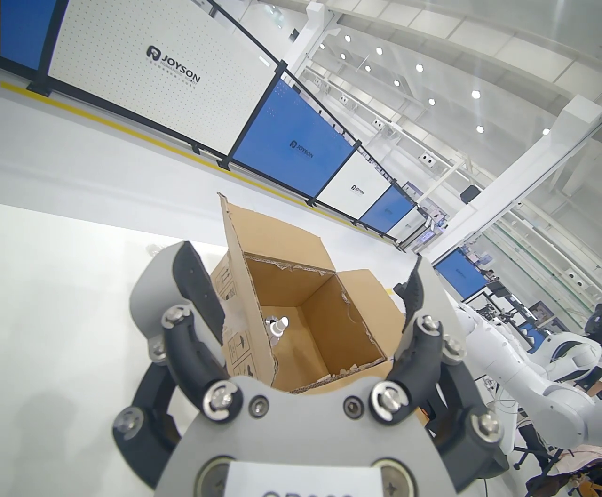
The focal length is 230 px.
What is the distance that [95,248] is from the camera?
389mm

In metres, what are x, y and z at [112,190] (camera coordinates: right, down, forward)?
(-1.164, -0.348, 1.286)

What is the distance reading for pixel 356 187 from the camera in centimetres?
374.7

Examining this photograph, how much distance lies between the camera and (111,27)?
1.36 m

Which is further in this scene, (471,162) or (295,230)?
(471,162)

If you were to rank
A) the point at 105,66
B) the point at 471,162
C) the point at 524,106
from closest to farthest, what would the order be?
the point at 105,66, the point at 524,106, the point at 471,162

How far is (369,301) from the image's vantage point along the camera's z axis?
571 millimetres

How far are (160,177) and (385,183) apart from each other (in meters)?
3.46

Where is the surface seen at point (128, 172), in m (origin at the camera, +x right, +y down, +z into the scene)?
(-1.214, -0.521, 1.468)

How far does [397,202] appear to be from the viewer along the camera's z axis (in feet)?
15.00

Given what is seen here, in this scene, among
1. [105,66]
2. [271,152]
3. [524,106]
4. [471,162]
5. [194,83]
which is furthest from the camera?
[471,162]

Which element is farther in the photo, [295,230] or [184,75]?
[184,75]

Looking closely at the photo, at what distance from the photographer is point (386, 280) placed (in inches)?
141.99

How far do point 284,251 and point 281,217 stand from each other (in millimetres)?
2174

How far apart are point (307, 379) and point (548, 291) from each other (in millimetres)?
7944

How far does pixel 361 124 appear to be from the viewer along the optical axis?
245.21 inches

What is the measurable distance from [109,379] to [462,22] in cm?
727.9

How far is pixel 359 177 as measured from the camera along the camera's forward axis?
3597mm

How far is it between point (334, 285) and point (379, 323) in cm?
13.7

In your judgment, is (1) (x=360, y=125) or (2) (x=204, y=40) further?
(1) (x=360, y=125)

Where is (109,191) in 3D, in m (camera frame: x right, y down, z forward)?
(-1.164, -0.339, 1.270)

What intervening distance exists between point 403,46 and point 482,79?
81.19 inches

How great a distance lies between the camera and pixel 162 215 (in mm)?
1427
